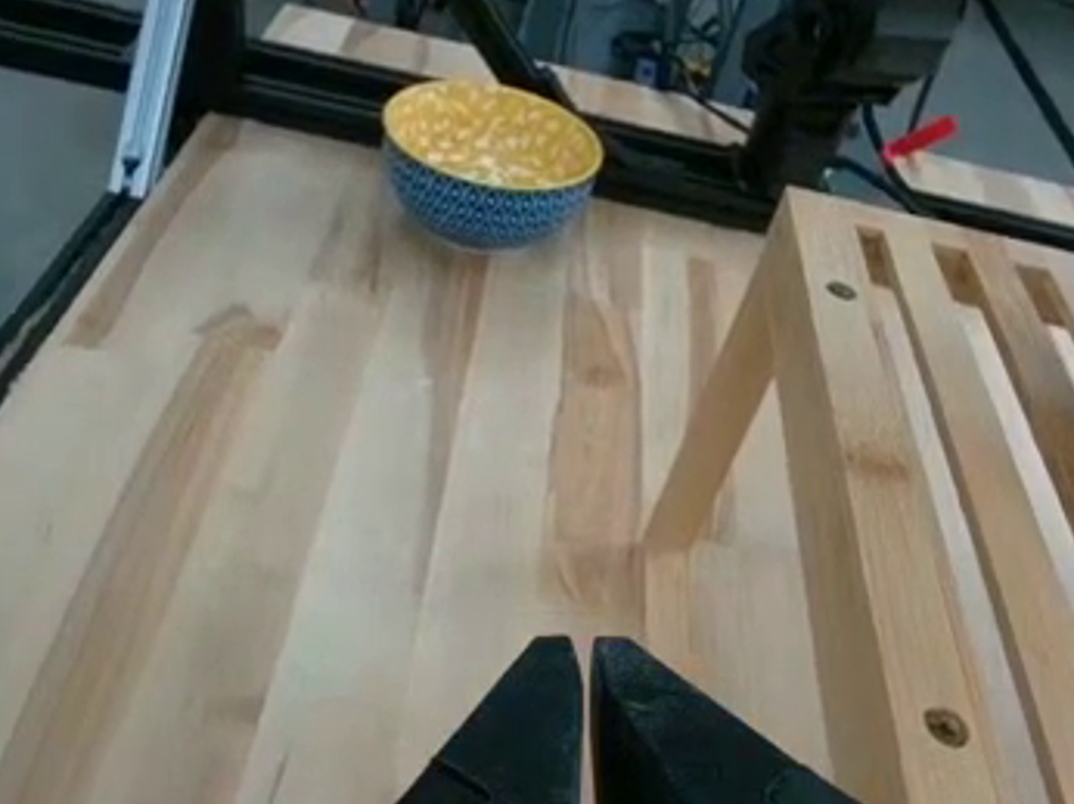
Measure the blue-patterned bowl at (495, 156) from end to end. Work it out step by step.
Actual span ≈ 11.7 cm
Opposite edges: (386, 164), (597, 164)
Span in pixels = 597 - 386 = 211 px
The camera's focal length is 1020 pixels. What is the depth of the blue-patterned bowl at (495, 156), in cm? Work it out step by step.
Distance from the camera = focal length * actual span / span in pixels = 1020 * 11.7 / 211 = 56.6 cm
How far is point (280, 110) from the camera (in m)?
0.625
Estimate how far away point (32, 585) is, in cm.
36.1
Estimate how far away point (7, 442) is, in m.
0.406
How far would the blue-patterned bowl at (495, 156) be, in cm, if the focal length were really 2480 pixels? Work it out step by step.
Distance from the camera = focal length * actual span / span in pixels = 2480 * 11.7 / 211 = 137.5 cm
